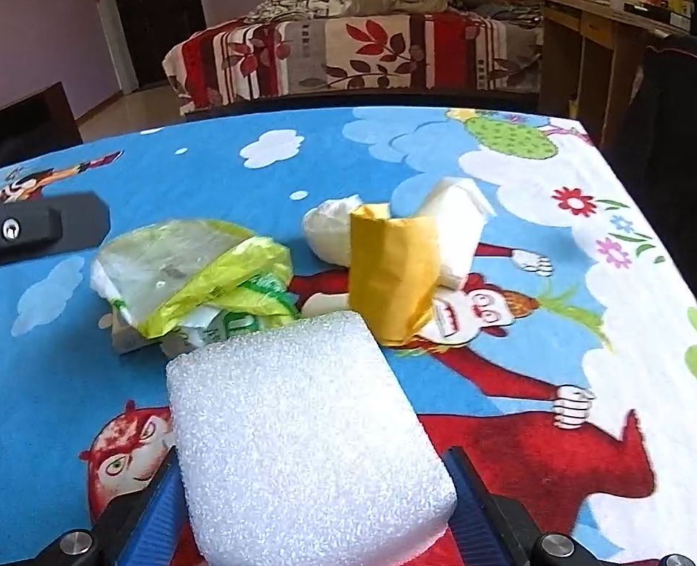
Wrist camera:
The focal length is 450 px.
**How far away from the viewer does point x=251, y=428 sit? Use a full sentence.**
The distance from the camera to point x=251, y=428 is 101 millimetres.

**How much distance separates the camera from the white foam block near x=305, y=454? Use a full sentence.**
From the lens, the white foam block near x=305, y=454 is about 96 millimetres away.

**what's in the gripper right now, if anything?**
It's holding a white foam block between its fingers.

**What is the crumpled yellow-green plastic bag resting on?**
On the table with the cartoon-print cover.

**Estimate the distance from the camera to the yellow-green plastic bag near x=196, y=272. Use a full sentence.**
The yellow-green plastic bag near x=196, y=272 appears at a camera distance of 173 millimetres.

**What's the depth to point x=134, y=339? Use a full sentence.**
The distance between the lens and point x=134, y=339 is 210 millimetres.

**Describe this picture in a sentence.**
A gripper's view of a table with a blue cartoon-print cover, with a white foam block up close, crumpled plastic packaging and yellow and white crumpled pieces behind it, and a bed or sofa with a leaf-print cover in the background.

